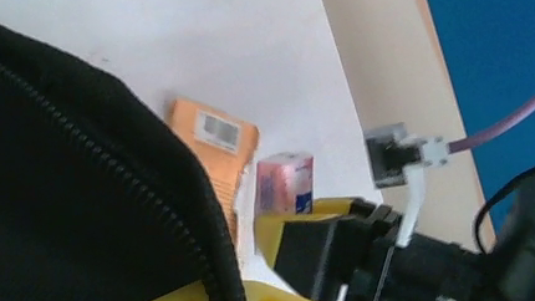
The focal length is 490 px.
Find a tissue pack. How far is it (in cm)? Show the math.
Pixel: (284, 183)
Opposite edges: (256, 185), (312, 185)
Size in the image = 312 - 256 = 56 px
Real size: about 4.2 cm
Depth = focal length * real size / size in the image = 490 * 4.2 / 56 = 36.8 cm
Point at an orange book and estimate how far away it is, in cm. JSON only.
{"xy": [218, 144], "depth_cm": 50.4}
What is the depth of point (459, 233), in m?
0.745
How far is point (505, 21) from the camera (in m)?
0.644
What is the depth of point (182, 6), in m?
0.543
